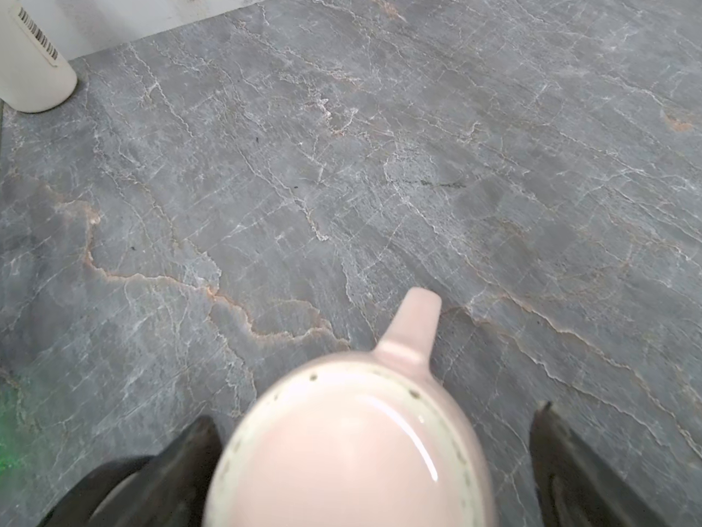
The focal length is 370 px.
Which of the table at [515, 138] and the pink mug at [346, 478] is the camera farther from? table
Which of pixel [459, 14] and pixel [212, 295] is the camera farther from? pixel [459, 14]
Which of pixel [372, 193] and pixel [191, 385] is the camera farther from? pixel [372, 193]
